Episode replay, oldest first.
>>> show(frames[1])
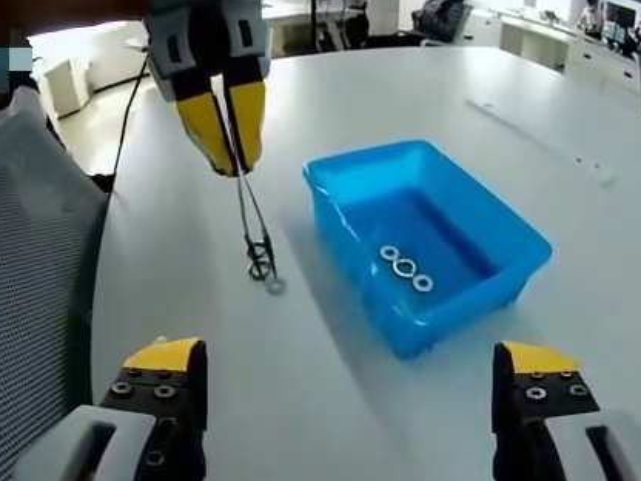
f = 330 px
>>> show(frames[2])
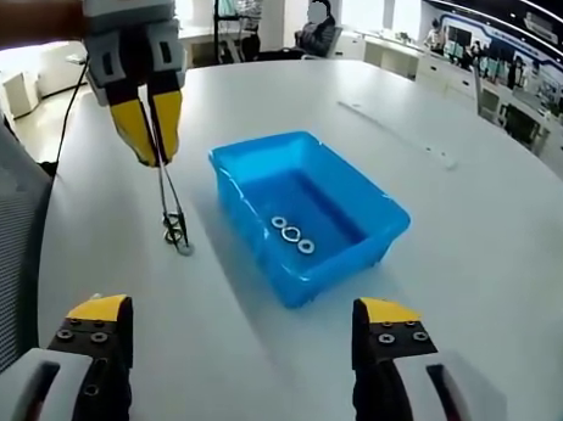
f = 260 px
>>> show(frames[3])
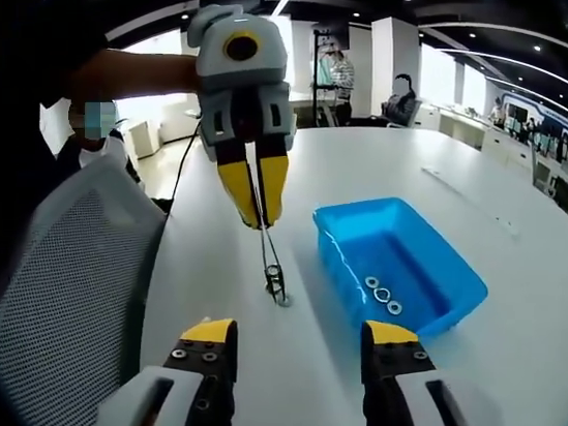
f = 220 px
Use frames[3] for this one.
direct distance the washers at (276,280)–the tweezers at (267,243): 6.2 cm
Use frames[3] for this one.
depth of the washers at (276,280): 22.4 cm
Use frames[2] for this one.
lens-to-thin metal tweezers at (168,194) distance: 27.0 cm
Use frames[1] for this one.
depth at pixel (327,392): 17.9 cm
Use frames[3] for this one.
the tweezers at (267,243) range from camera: 27.5 cm
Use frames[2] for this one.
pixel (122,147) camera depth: 33.4 cm
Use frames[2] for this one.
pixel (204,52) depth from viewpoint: 225.9 cm
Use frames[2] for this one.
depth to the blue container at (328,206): 27.4 cm
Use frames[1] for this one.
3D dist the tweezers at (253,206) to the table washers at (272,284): 9.8 cm
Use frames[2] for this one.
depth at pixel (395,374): 8.2 cm
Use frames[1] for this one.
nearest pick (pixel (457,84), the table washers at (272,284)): The table washers at (272,284)
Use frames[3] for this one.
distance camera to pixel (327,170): 45.9 cm
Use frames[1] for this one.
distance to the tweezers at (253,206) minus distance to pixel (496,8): -312.1 cm
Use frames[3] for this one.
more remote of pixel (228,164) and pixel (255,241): Pixel (255,241)
